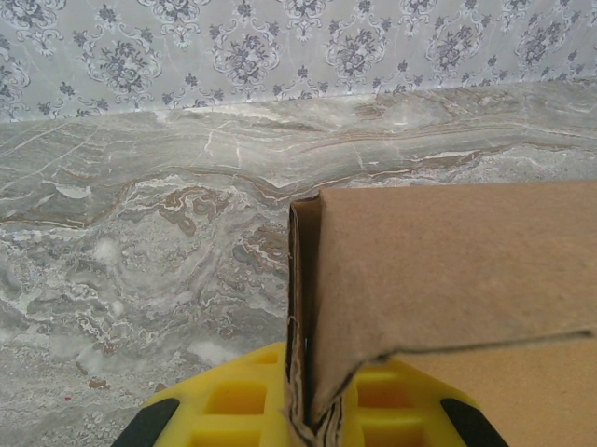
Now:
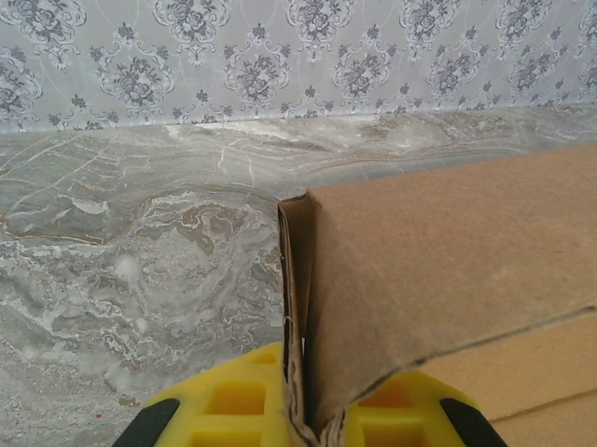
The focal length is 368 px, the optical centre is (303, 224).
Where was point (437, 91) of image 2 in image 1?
[437, 68]
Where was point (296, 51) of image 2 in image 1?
[284, 29]
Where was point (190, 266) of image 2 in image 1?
[170, 249]
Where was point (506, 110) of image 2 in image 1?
[514, 85]
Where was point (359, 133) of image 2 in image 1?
[354, 112]
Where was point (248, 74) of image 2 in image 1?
[236, 56]
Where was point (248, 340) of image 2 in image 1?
[225, 322]
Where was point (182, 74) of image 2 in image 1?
[168, 58]
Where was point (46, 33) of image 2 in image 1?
[27, 19]
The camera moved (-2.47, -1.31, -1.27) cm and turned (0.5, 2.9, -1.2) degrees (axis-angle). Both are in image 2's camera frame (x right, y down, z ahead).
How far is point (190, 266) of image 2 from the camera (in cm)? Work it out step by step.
In image 1: (170, 249)
Lens distortion: small
Corrected for the turn = (170, 249) rotated by (-0.5, -2.9, 1.2) degrees = (148, 250)
Parallax in x = 148 - 190 = -42 px
Pixels from centre = 148 - 303 = -155 px
Depth = (focal length * move right - pixels from centre * move ahead) / parallax = (368 * (-2.47) - (-155) * (-1.27)) / (-42) = (-908.96 - 196.85) / (-42) = -1105.81 / (-42) = 26.3 cm
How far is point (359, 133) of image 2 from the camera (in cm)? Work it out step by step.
In image 1: (354, 112)
Lens distortion: small
Corrected for the turn = (354, 112) rotated by (-0.5, -2.9, 1.2) degrees = (337, 117)
Parallax in x = 337 - 359 = -22 px
Pixels from centre = 337 - 303 = 34 px
Depth = (focal length * move right - pixels from centre * move ahead) / parallax = (368 * (-2.47) - 34 * (-1.27)) / (-22) = (-908.96 - (-43.18)) / (-22) = -865.78 / (-22) = 39.4 cm
